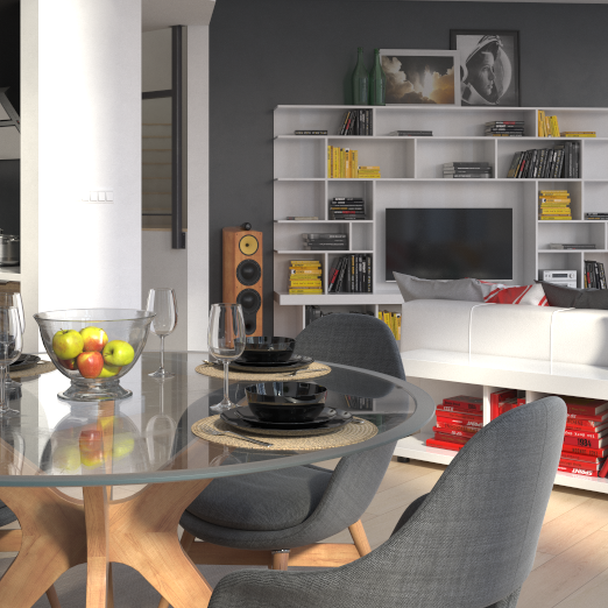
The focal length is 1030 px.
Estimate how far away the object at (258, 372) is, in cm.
274.1
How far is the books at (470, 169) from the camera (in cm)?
881.2
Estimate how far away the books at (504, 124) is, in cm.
883.3
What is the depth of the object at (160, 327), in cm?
262.8
